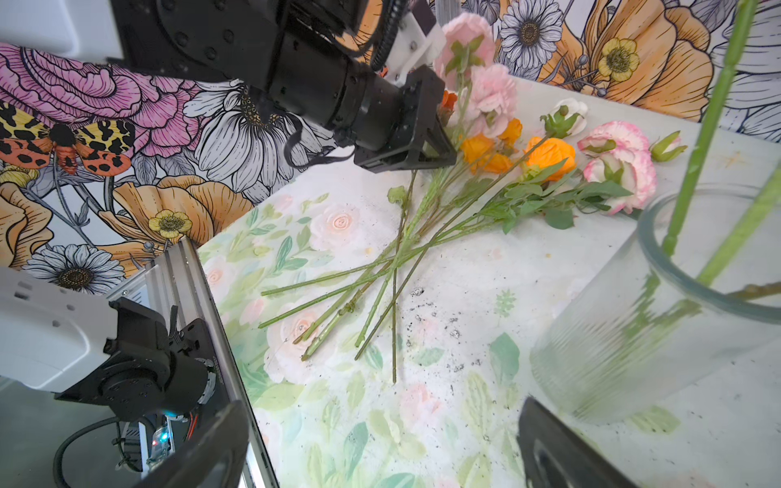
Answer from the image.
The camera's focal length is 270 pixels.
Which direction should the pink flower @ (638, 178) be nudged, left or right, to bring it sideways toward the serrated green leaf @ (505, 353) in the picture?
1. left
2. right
1

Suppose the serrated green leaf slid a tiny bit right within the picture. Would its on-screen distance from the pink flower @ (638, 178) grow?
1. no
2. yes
1

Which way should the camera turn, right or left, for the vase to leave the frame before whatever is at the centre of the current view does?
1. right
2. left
2

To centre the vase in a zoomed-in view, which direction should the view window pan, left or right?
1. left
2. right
2

